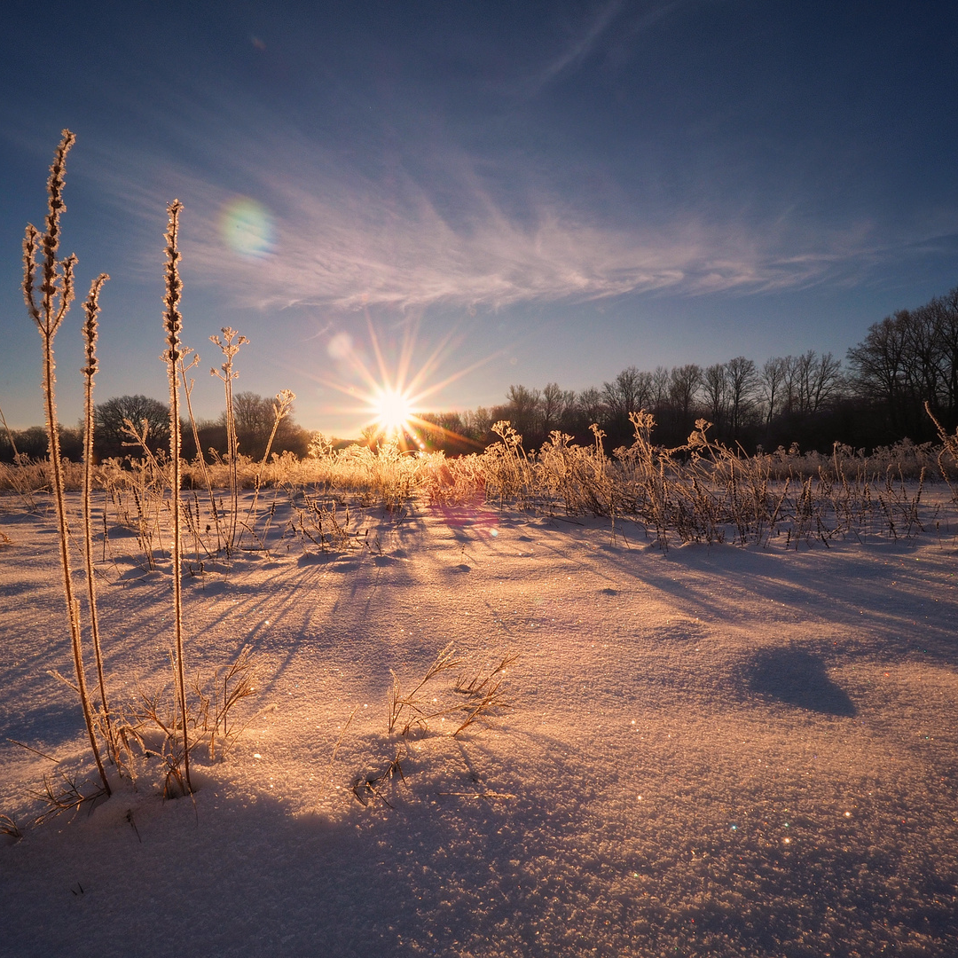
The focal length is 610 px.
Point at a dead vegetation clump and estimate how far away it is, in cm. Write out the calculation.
Location: (436, 709)
Endpoints: (349, 789), (506, 652)
Apparent size = √((506 - 349)² + (789 - 652)²) = 208 px
Actual size ≈ 29.4 cm
Distance from the camera = focal length × actual size / apparent size = 610 × 29.4 / 208 = 86.2 cm
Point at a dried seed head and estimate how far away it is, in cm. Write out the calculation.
Location: (172, 285)
Endpoints: (172, 363), (173, 200)
Apparent size = √((173 - 172)² + (363 - 200)²) = 163 px
Actual size ≈ 16.2 cm
Distance from the camera = focal length × actual size / apparent size = 610 × 16.2 / 163 = 60.6 cm
